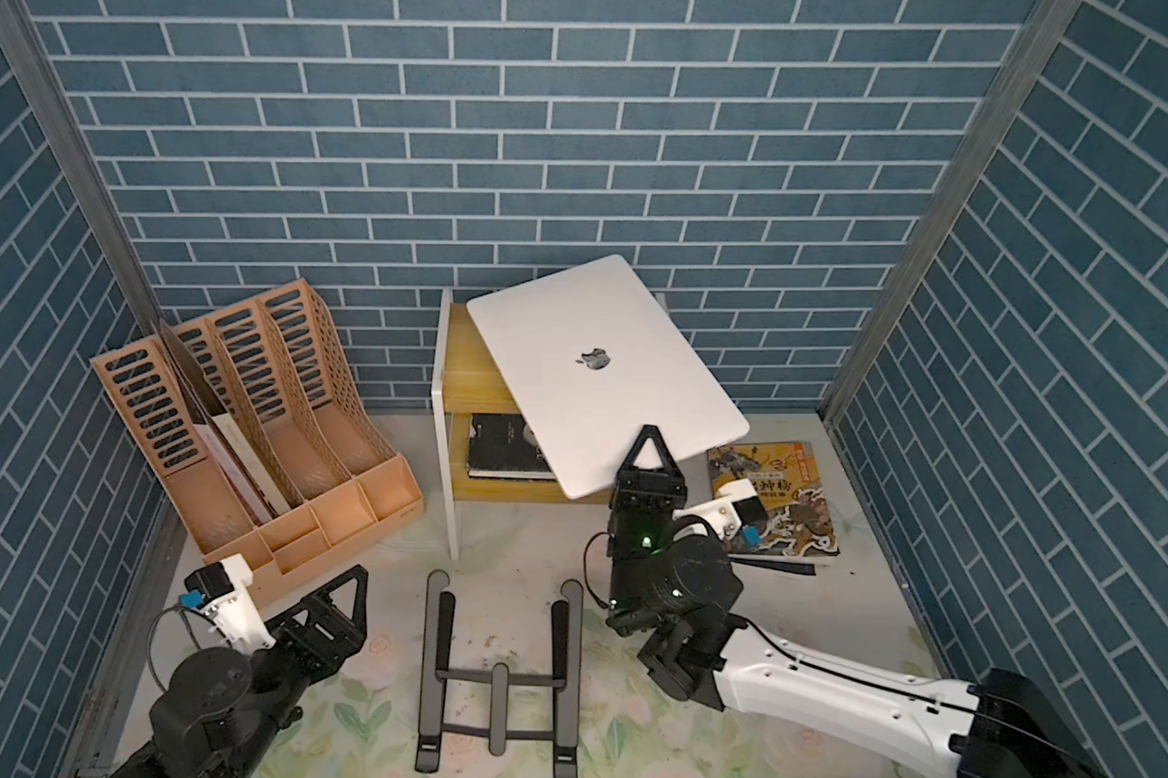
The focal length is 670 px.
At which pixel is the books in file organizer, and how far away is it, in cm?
(260, 502), 93.8 cm
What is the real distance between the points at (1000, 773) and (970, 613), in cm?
61.4
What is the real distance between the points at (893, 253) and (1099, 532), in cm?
50.7
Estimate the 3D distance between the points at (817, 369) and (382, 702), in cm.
94.2
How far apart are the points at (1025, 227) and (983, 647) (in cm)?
54.7
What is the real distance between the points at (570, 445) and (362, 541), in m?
0.45
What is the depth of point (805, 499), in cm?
107.7
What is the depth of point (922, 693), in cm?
47.5
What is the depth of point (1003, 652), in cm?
85.6
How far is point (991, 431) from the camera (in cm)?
87.8
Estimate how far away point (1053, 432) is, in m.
0.78
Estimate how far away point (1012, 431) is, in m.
0.84
